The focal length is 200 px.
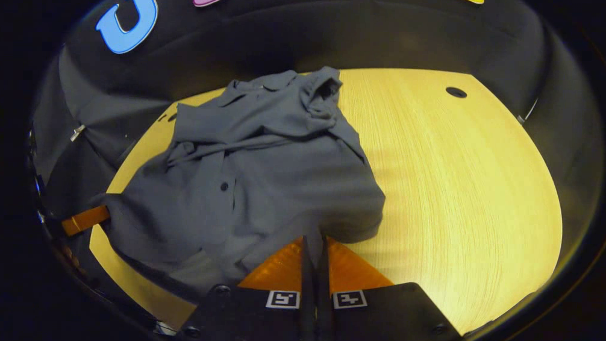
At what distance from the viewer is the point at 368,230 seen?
190 mm

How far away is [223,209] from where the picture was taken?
9.73 inches

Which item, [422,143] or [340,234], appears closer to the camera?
[340,234]

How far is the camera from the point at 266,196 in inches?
9.99

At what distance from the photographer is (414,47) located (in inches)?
13.69

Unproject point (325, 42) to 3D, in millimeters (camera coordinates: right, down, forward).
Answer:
(53, -364, 384)

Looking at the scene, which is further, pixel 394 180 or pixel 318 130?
pixel 318 130

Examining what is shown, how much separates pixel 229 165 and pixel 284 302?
0.279m

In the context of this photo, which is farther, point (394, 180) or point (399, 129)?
point (399, 129)

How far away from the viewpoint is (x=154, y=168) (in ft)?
1.052

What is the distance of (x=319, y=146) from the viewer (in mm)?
300

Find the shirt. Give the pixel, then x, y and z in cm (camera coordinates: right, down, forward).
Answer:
[264,176], at (-5.7, 1.1, 28.1)

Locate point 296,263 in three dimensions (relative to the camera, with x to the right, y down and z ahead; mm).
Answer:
(-5, 66, 108)

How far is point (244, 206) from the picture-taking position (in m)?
0.245

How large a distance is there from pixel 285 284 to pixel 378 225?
14.3cm

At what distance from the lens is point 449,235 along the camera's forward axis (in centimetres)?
17.0

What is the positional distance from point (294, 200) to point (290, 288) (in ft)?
0.536

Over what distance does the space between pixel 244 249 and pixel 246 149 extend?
20.0 centimetres
